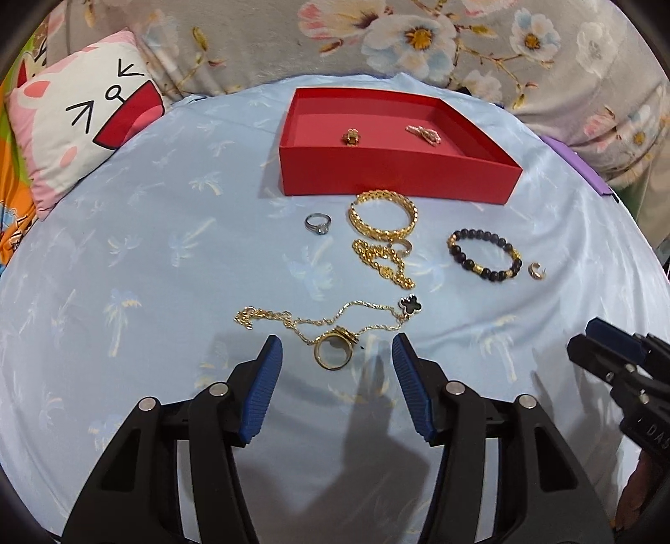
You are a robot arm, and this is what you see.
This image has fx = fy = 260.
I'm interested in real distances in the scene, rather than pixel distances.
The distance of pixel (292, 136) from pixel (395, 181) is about 0.147 meters.
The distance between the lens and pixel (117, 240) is 0.183 meters.
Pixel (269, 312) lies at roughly 0.150 meters from the camera.
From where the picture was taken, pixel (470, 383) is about 0.124 meters away.
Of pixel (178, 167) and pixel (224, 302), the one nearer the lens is pixel (224, 302).
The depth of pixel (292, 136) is 0.276 meters.
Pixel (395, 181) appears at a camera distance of 0.214 meters.
